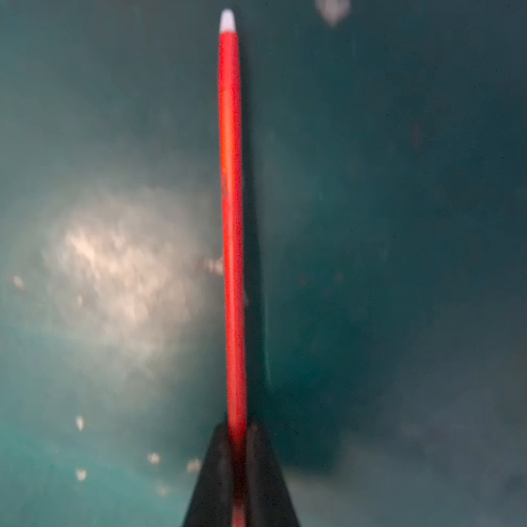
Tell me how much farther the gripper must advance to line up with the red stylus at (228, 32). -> 23mm
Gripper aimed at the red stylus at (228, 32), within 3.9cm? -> nope
